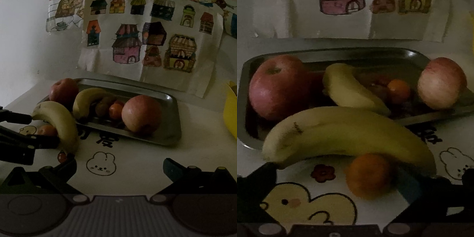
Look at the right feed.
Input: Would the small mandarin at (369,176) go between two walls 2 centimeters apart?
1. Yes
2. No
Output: 2.
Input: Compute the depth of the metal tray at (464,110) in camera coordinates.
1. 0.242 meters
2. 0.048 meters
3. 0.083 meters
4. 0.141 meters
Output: 1.
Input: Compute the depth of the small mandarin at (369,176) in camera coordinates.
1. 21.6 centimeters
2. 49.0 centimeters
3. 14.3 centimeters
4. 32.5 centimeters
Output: 3.
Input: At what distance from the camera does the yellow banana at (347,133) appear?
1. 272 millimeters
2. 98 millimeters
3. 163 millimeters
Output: 3.
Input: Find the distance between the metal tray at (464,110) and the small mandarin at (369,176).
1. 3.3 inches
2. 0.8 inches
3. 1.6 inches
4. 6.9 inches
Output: 4.
